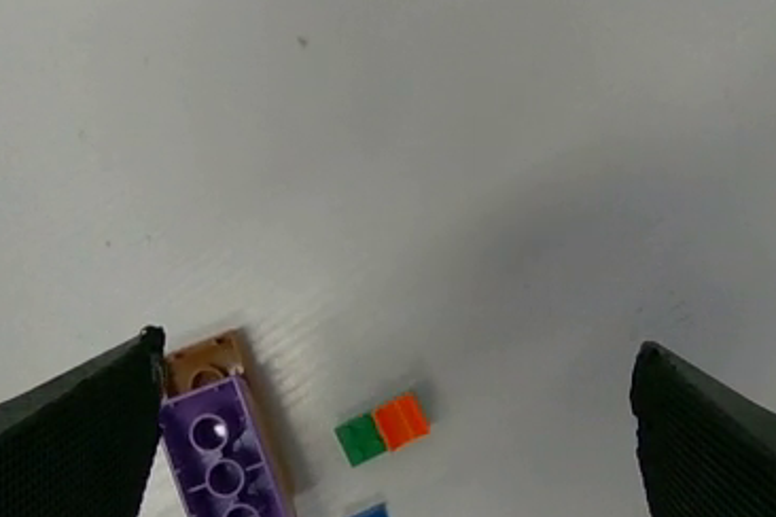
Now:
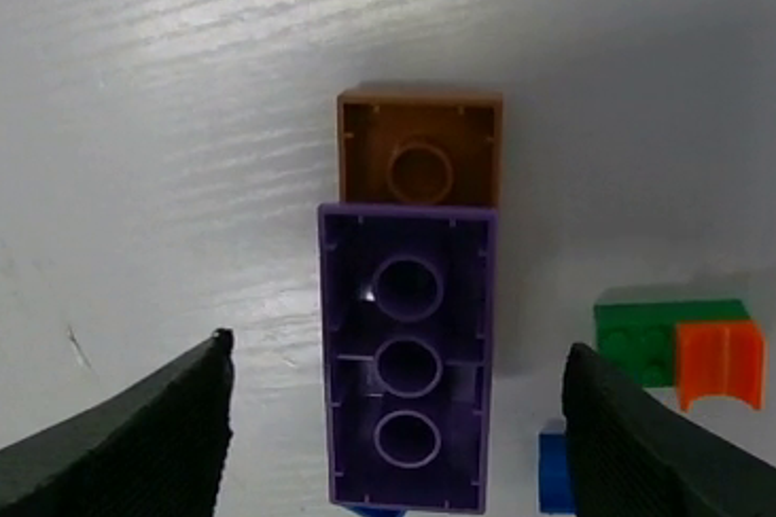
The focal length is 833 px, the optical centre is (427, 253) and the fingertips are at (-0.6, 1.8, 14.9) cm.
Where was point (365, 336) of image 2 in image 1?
[198, 471]
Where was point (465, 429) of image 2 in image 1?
[268, 500]
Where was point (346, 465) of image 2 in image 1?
out of view
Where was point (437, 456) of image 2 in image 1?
out of view
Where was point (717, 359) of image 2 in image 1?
[398, 419]
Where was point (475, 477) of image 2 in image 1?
out of view
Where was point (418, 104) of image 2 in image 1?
[196, 348]
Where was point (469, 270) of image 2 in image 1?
[238, 413]
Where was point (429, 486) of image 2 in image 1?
out of view
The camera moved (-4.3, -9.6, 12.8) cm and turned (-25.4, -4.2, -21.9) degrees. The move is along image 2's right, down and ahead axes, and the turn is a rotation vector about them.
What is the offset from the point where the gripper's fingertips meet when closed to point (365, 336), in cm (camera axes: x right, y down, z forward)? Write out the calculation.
Same point in image 1: (198, 471)
Lens distortion: small
Corrected for the turn = (198, 471) rotated by (25.4, 4.2, 21.9) degrees = (268, 14)
Shift in y = 14 − 336 = -322 px
Pixels from centre = 14 − 253 = -239 px
Depth = (focal length × move down − pixels from centre × move ahead) / shift = (833 × (-9.6) − (-239) × 12.8) / (-322) = (-7996.8 − (-3059.2)) / (-322) = -4937.6 / (-322) = 15.3 cm
Right of the camera = (x − centre x) × depth / focal length = (365 − 427) × 15.3 / 833 = -1.1 cm
Down from the camera = (y − centre y) × depth / focal length = (336 − 253) × 15.3 / 833 = 1.5 cm
From the fingertips = (right, down, depth) − fingertips = (-1.1, 1.5, 15.3) − (-0.6, 1.8, 14.9) = (-0.5, -0.3, 0.4) cm
Between the fingers? yes
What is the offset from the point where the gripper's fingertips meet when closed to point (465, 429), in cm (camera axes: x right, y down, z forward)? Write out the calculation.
Same point in image 1: (268, 500)
Lens distortion: small
Corrected for the turn = (268, 500) rotated by (25.4, 4.2, 21.9) degrees = (324, 67)
Shift in y = 67 − 429 = -362 px
Pixels from centre = 67 − 253 = -186 px
Depth = (focal length × move down − pixels from centre × move ahead) / shift = (833 × (-9.6) − (-186) × 12.8) / (-362) = (-7996.8 − (-2380.8)) / (-362) = -5616 / (-362) = 15.5 cm
Right of the camera = (x − centre x) × depth / focal length = (465 − 427) × 15.5 / 833 = 0.7 cm
Down from the camera = (y − centre y) × depth / focal length = (429 − 253) × 15.5 / 833 = 3.3 cm
From the fingertips = (right, down, depth) − fingertips = (0.7, 3.3, 15.5) − (-0.6, 1.8, 14.9) = (1.3, 1.5, 0.6) cm
Between the fingers? maybe
